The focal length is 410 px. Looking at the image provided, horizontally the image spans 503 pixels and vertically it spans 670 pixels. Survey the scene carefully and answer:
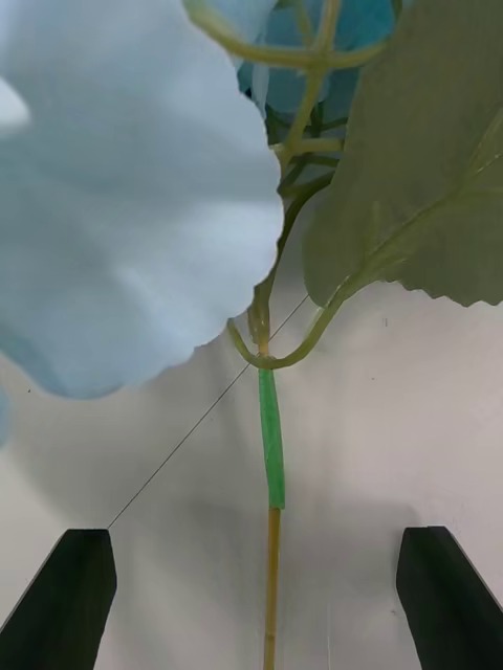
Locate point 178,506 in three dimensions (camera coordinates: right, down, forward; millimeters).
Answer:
(-19, 48, 115)

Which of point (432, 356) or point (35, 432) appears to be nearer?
point (432, 356)

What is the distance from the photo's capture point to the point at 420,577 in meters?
0.092

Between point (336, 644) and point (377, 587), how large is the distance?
0.019 meters

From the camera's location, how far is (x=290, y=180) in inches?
4.17

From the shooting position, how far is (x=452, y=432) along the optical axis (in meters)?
0.102

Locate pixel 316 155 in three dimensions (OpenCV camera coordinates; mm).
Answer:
(18, -46, 105)

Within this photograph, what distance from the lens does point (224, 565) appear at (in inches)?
4.46

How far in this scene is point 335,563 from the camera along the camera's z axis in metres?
0.108

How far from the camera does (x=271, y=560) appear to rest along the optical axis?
0.359ft

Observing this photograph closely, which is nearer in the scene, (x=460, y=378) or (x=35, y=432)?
(x=460, y=378)

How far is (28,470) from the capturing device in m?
0.124

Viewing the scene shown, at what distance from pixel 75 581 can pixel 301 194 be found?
10.3 centimetres

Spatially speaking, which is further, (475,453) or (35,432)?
(35,432)

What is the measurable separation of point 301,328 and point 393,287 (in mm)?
25

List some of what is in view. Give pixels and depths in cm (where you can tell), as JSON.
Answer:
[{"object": "pale petals", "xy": [127, 209]}, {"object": "stem", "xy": [270, 451], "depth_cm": 10.9}, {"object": "leaf", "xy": [418, 178]}]

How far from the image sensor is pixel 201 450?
0.114 metres

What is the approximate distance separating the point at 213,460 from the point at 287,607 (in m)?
0.045
